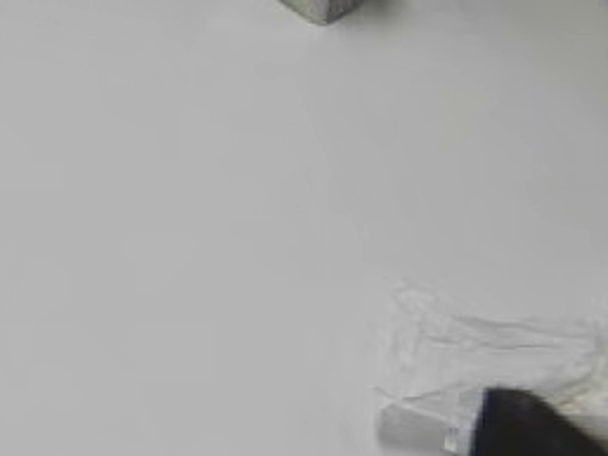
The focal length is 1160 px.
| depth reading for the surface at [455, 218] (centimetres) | 46.0 |
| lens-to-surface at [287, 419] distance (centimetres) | 39.9 |
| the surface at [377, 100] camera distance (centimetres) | 50.0 |
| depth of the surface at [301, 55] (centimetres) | 51.5 |
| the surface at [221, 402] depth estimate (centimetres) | 40.1 |
